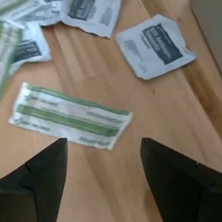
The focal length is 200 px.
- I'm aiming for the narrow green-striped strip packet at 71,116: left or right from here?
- Left
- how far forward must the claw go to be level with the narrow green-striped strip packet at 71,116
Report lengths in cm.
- 4.4 cm
